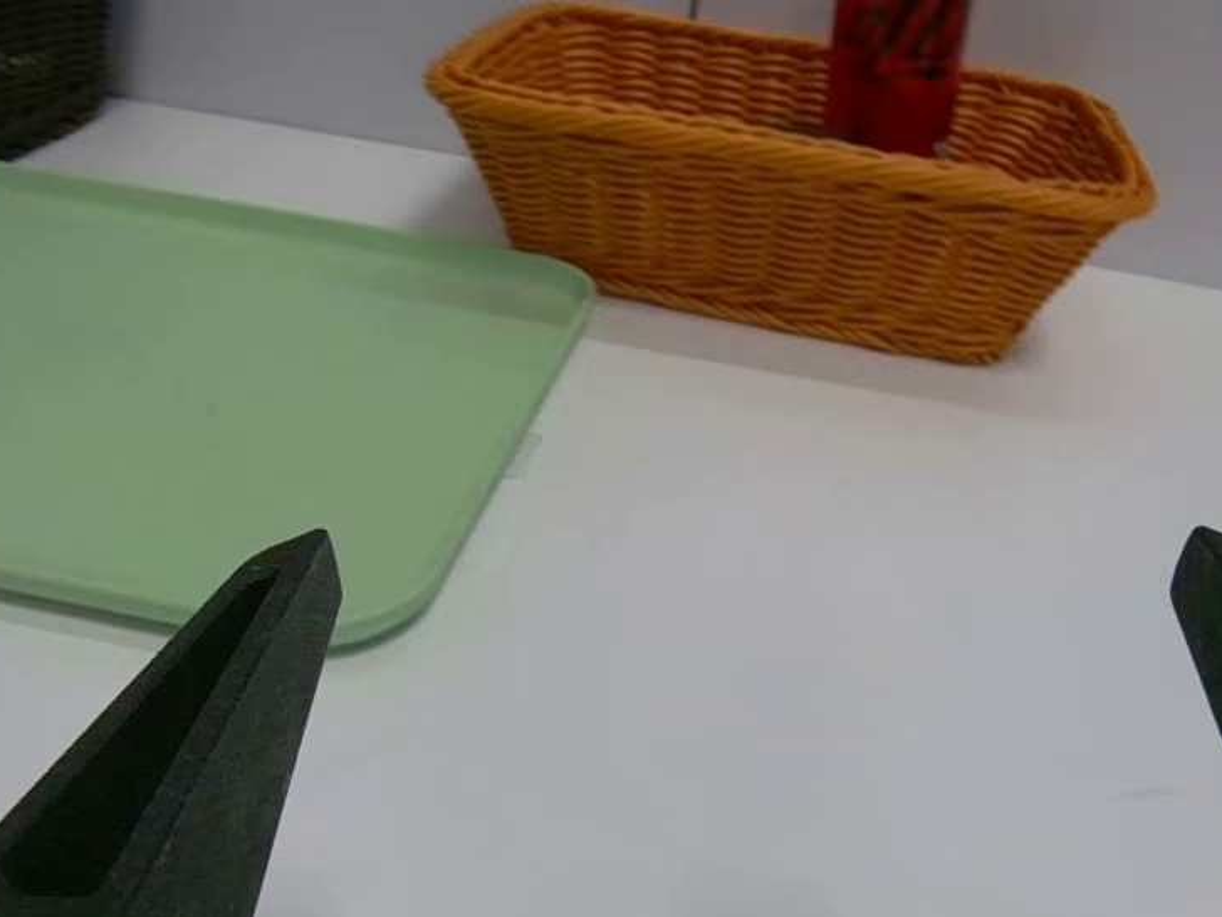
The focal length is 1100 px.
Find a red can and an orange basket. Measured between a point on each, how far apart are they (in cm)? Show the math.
Red can: pixel (885, 81), depth ≈ 44.0 cm
Orange basket: pixel (653, 207), depth ≈ 44.2 cm
Gap in the image plane ≈ 10.7 cm
Depth gap = 44.2 − 44.0 = 0.2 cm
Distance = √(gap in the image plane² + depth gap²) = √(10.7² + 0.2²) = 10.7 cm
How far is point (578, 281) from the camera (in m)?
0.468
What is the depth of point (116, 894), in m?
0.076
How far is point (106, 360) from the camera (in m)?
0.388
